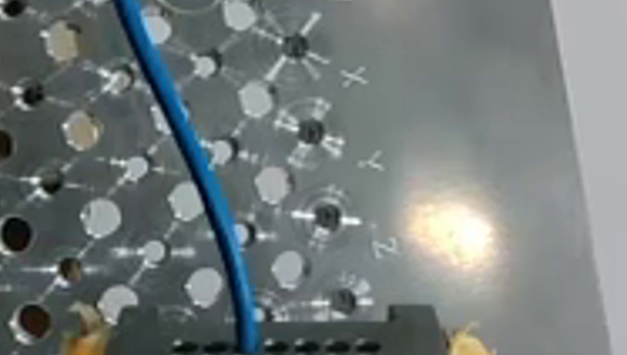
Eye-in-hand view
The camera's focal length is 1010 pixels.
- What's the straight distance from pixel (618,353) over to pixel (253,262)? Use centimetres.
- ~9.7 centimetres
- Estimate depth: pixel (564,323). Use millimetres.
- ~243 millimetres
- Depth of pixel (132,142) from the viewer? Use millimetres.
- ~225 millimetres
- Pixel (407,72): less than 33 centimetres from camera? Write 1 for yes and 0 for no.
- 1
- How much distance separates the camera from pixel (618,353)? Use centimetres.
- ~25.6 centimetres
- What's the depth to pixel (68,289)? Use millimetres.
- ~222 millimetres
